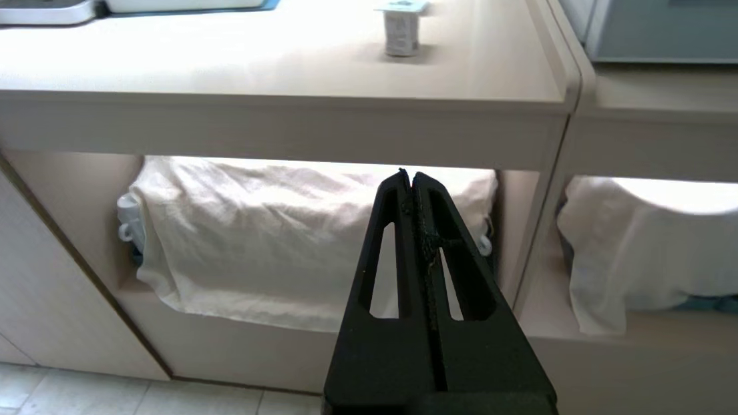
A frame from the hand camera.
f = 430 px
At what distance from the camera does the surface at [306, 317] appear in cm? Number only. 87.0
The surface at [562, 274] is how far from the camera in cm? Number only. 89.8
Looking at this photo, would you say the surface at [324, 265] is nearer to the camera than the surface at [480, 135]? Nope
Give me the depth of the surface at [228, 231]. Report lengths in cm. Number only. 88.1
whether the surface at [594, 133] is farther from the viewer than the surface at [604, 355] Nope
